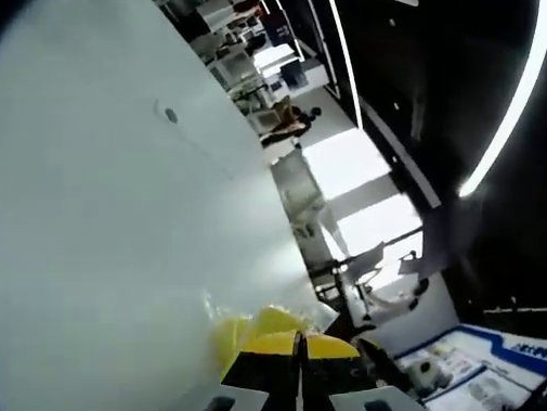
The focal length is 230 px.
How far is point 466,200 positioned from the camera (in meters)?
0.676

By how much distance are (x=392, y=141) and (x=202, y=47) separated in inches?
155.59

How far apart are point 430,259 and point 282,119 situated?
247.9 centimetres

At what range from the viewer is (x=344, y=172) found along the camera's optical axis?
17.605 ft

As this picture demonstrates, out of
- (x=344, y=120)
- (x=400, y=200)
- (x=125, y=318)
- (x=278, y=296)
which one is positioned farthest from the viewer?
(x=344, y=120)

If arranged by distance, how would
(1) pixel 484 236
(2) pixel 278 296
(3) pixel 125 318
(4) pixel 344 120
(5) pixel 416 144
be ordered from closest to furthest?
(3) pixel 125 318, (2) pixel 278 296, (1) pixel 484 236, (5) pixel 416 144, (4) pixel 344 120

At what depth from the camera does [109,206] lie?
204mm

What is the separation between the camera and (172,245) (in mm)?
279

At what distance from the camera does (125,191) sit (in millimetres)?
234

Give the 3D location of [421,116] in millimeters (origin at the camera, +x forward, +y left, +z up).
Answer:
(2968, -2349, 1520)

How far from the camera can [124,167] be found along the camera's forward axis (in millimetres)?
246

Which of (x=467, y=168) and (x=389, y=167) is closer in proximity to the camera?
(x=467, y=168)

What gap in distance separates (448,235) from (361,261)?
1.462ft

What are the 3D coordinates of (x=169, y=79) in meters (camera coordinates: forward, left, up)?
(0.460, 0.262, 0.309)

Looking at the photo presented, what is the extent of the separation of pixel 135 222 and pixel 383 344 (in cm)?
462.5

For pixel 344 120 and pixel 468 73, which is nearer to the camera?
pixel 468 73

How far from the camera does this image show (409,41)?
84.29 inches

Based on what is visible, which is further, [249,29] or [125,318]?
[249,29]

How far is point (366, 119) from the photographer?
5.350 m

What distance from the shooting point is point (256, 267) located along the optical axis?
48.2cm

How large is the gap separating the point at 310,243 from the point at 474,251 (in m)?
3.071

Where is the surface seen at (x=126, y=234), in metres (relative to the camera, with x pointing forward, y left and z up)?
(0.212, 0.162, -0.028)

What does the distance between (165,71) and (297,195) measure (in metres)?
1.276
